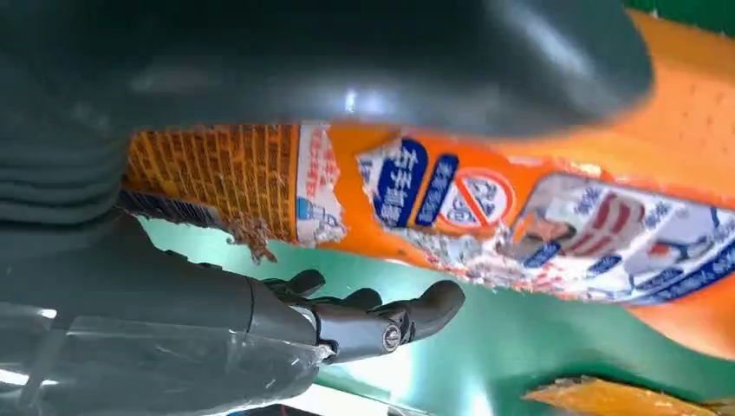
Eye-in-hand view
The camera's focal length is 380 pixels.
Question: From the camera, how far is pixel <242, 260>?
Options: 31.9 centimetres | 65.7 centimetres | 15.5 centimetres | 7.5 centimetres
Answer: 31.9 centimetres

